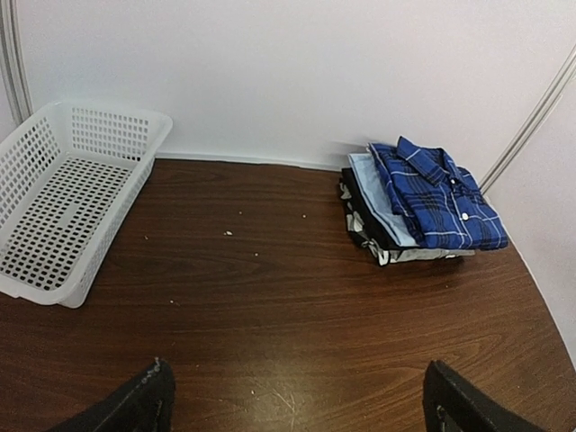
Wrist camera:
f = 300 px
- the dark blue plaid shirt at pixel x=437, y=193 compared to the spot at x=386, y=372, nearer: spot at x=386, y=372
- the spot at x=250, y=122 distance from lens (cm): 54.4
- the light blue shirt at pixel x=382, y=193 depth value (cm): 50.3
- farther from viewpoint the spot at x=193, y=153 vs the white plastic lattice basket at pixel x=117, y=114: spot at x=193, y=153
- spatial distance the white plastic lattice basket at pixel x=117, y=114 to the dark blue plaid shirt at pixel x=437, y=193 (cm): 55.7
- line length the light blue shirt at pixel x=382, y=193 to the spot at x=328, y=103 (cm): 20.2
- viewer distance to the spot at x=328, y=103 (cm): 54.6
